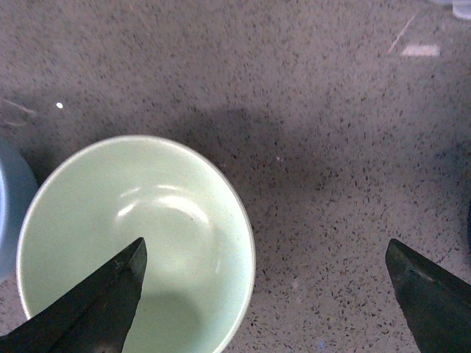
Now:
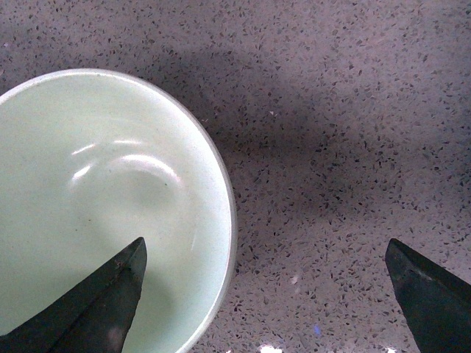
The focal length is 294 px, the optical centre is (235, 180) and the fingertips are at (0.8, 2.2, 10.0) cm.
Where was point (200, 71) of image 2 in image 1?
[218, 125]
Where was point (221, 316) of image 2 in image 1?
[240, 330]
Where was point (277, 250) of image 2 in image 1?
[286, 273]
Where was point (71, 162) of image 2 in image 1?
[116, 202]
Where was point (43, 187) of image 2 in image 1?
[95, 223]
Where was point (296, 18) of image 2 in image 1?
[296, 81]
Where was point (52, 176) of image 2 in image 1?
[102, 214]
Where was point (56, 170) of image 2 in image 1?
[105, 209]
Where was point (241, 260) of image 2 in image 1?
[256, 281]
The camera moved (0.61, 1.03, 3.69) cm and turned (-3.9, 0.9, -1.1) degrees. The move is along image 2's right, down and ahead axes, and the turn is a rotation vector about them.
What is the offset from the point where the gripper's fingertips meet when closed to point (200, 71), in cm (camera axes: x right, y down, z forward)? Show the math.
In image 1: (218, 125)
Lens distortion: small
With the camera's turn undone = (218, 125) rotated by (3.9, -0.9, 1.1) degrees = (214, 104)
Parallax in y = 104 - 71 = 33 px
Pixels from centre = 104 - 180 = -76 px
Depth = (focal length · move down - pixels from centre · move ahead) / parallax = (294 · 1.03 - (-76) · 3.69) / 33 = (302.82 - (-280.44)) / 33 = 583.26 / 33 = 17.7 cm
Right of the camera = (x - centre x) · depth / focal length = (200 - 235) · 17.7 / 294 = -2.1 cm
Down from the camera = (y - centre y) · depth / focal length = (71 - 180) · 17.7 / 294 = -6.6 cm
From the fingertips = (right, down, depth) - fingertips = (-2.1, -6.6, 17.7) - (0.8, 2.2, 10.0) = (-2.9, -8.8, 7.7) cm
Is that point where the fingertips would close? no
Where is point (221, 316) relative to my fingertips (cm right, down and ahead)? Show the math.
In image 1: (240, 330)
Lens distortion: small, but the shift is too small to rely on once the turn is undone
Estimated depth ≈ 16.9 cm
Right of the camera = (x - centre x) · depth / focal length = (221 - 235) · 16.9 / 294 = -0.8 cm
Down from the camera = (y - centre y) · depth / focal length = (316 - 180) · 16.9 / 294 = 7.8 cm
From the fingertips = (right, down, depth) - fingertips = (-0.8, 7.8, 16.9) - (0.8, 2.2, 10.0) = (-1.6, 5.6, 6.9) cm
Is that point where the fingertips would close? no
